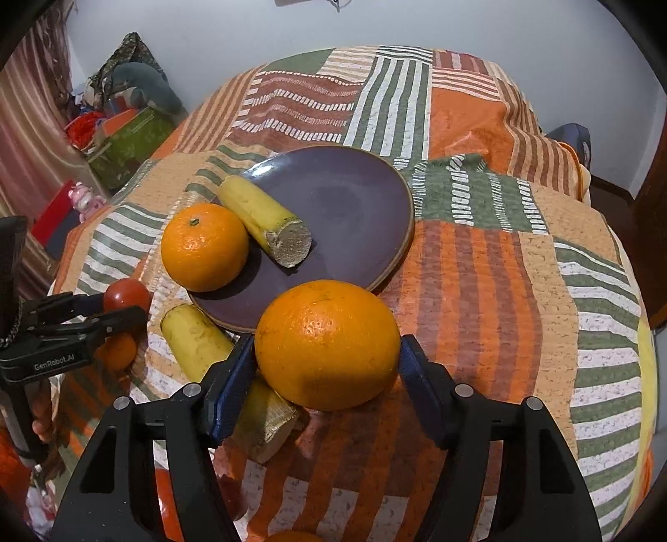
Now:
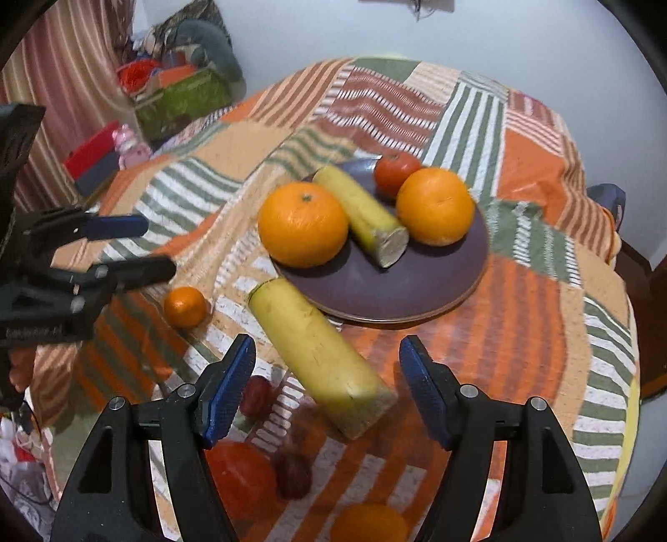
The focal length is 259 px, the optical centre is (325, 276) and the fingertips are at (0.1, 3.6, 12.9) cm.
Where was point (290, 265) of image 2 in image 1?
[198, 290]
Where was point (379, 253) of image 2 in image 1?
[274, 255]
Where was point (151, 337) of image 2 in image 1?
[103, 381]
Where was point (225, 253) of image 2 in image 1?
[154, 291]
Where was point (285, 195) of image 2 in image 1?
[176, 223]
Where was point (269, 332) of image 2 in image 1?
[177, 358]
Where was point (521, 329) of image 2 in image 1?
[472, 302]
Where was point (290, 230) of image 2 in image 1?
[184, 257]
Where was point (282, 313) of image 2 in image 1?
[179, 340]
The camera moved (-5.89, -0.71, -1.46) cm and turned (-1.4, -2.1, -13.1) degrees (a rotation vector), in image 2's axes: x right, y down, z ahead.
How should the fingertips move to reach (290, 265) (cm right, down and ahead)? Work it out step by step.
Match in image 1: (198, 290)
Lens distortion: too large to triangulate
Depth ≈ 18.7 cm
Right of the camera = (x - centre x) × depth / focal length = (290 - 325) × 18.7 / 259 = -2.5 cm
Down from the camera = (y - centre y) × depth / focal length = (265 - 276) × 18.7 / 259 = -0.8 cm
Offset = (right, down, depth) - fingertips = (-2.5, -0.8, 18.7) - (0.1, 3.6, 12.9) = (-2.6, -4.4, 5.8) cm
Between the fingers? no
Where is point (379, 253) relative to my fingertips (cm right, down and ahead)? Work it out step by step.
Match in image 1: (274, 255)
Lens distortion: small
Without the rotation = (274, 255) rotated by (1.4, 2.1, 13.1) degrees = (290, 239)
Parallax in x = 290 - 379 = -89 px
Pixels from centre = 290 - 325 = -35 px
Depth = (focal length × move right - pixels from centre × move ahead) / parallax = (259 × (-5.89) - (-35) × (-1.46)) / (-89) = (-1525.51 - 51.1) / (-89) = -1576.61 / (-89) = 17.7 cm
Right of the camera = (x - centre x) × depth / focal length = (379 - 325) × 17.7 / 259 = 3.7 cm
Down from the camera = (y - centre y) × depth / focal length = (253 - 276) × 17.7 / 259 = -1.6 cm
Offset = (right, down, depth) - fingertips = (3.7, -1.6, 17.7) - (0.1, 3.6, 12.9) = (3.6, -5.2, 4.8) cm
Between the fingers? no
